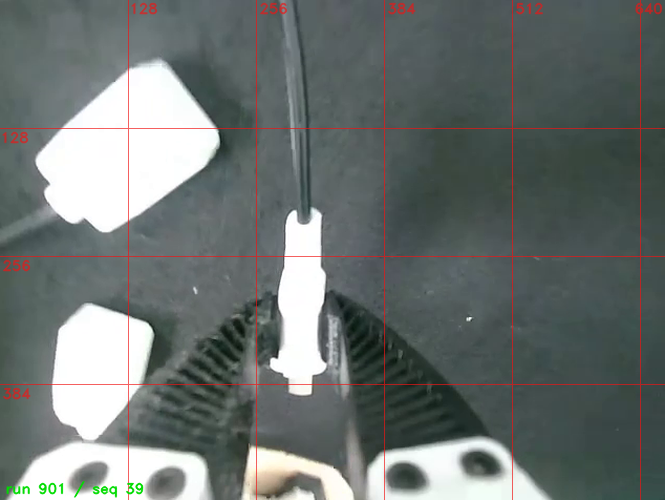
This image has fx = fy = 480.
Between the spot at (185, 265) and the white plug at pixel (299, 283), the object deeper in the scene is the spot at (185, 265).
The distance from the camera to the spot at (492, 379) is 8.0 in.
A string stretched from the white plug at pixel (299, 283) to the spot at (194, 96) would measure 2.7 in.
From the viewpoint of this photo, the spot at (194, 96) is 5.8 in away.
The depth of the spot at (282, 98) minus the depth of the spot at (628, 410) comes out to -2.4 in.
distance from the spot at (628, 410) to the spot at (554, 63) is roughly 6.1 in
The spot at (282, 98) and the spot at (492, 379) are 5.6 in apart.
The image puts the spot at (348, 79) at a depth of 5.6 in.
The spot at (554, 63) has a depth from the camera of 5.5 in.
